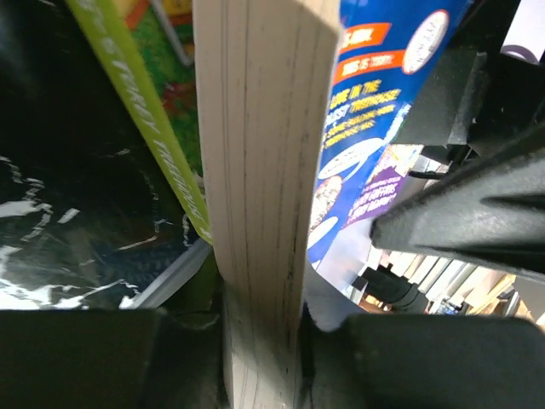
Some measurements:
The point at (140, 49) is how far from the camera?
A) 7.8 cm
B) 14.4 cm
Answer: A)
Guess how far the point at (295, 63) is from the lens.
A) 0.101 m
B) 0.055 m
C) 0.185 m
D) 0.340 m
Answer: B)
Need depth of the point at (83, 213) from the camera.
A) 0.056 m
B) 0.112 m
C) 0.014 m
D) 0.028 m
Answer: B)
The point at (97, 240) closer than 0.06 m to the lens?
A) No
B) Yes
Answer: A)
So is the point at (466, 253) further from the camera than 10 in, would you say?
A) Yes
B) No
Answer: B)
